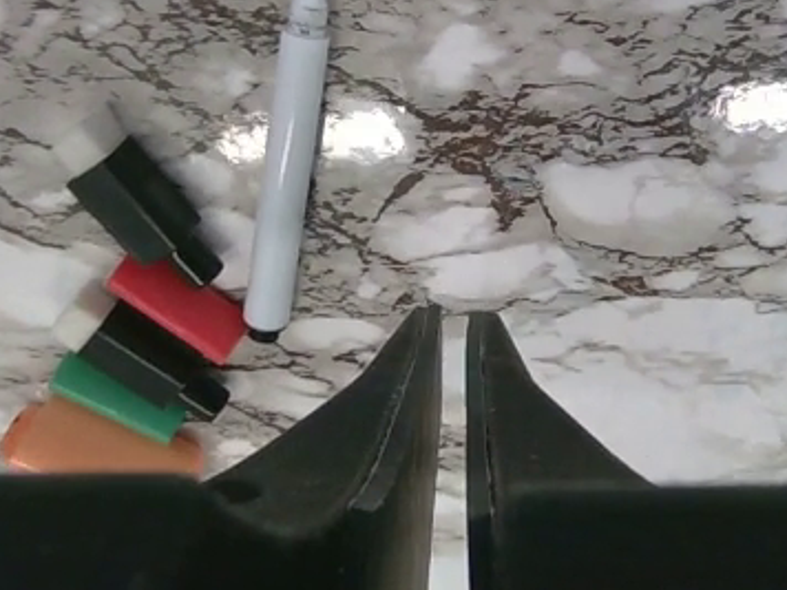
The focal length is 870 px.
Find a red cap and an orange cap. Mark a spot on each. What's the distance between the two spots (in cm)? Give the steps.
Red cap: at (200, 317), depth: about 18.7 cm
Orange cap: at (51, 438), depth: about 19.5 cm
Difference across the image: about 4.7 cm
Depth difference = 19.5 - 18.7 = 0.8 cm
Straight-line distance = sqrt(difference across the image^2 + depth difference^2) = sqrt(4.7^2 + 0.8^2) = 4.8 cm
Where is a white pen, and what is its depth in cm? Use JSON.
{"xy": [292, 146], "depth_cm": 17.0}
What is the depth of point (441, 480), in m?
0.077
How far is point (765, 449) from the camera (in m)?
0.212
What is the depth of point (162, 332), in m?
0.195
